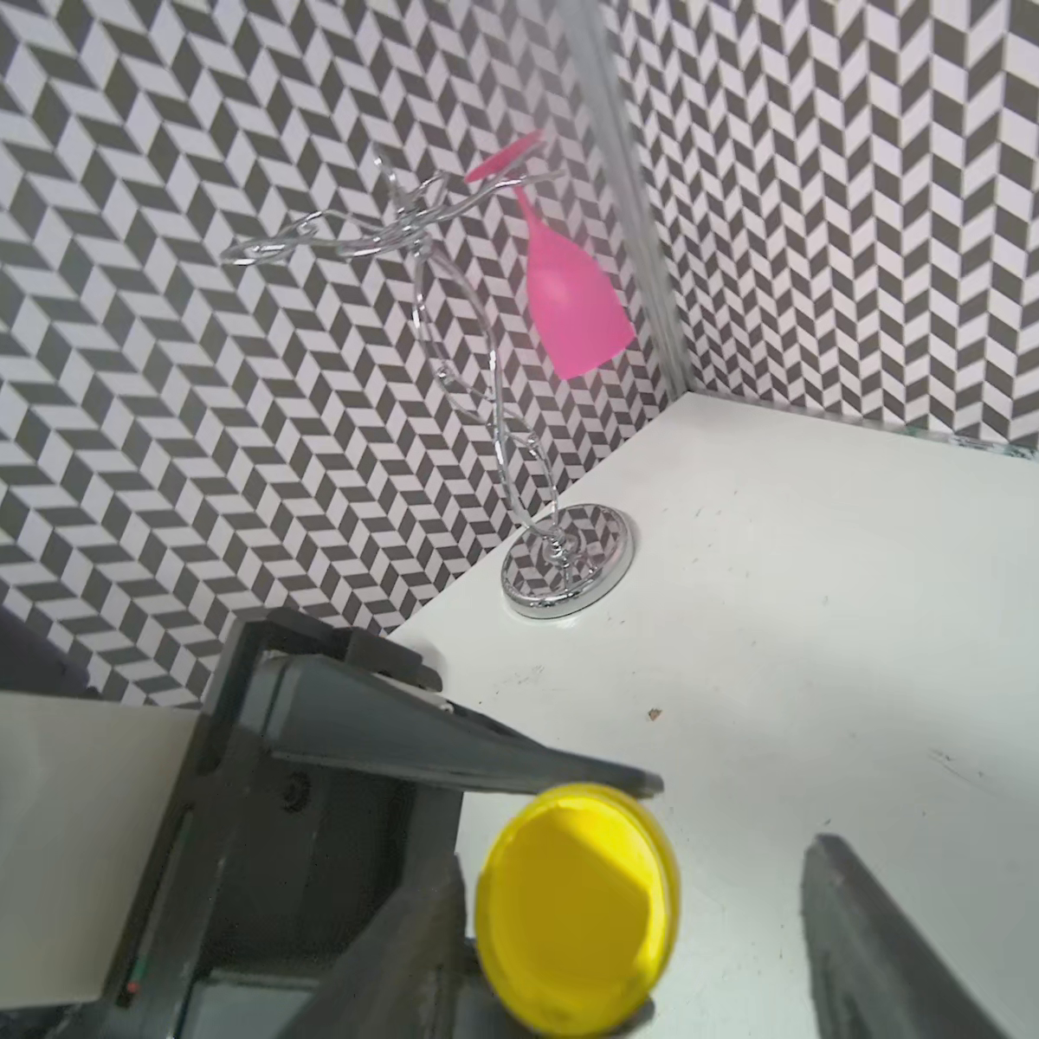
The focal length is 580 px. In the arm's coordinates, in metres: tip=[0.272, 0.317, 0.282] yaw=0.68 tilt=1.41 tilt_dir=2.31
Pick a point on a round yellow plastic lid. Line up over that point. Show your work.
Round yellow plastic lid: pixel (577, 907)
Where the gripper would land: (624, 876)
Offset right in the picture ≈ -0.007 m
Offset up in the picture ≈ -0.004 m
Picture right, in the arm's axes = (cos(yaw), sin(yaw)) = (cos(0.68), sin(0.68)) = (0.778, 0.629)
Picture up, in the arm's axes = (-sin(yaw), cos(yaw)) = (-0.629, 0.778)
Move = offset right × picture right + offset up × picture up = -0.007 × (0.778, 0.629) + (-0.004) × (-0.629, 0.778) = (-0.003, -0.008) m
Goal = tip + move = (0.272, 0.317) + (-0.003, -0.008) = (0.269, 0.309) m
Distance to move = √((-0.003)² + (-0.008)²) = 0.009 m
Lined up to begin with (within 0.02 m)? 0.009 < 0.02, so yes
